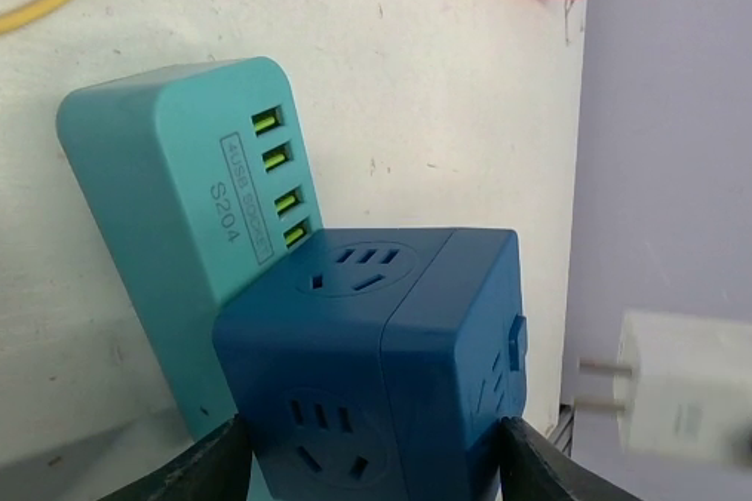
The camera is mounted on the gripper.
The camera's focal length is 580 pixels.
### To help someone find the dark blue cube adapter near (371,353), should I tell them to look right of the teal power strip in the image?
Yes.

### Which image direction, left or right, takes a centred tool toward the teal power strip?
Left.

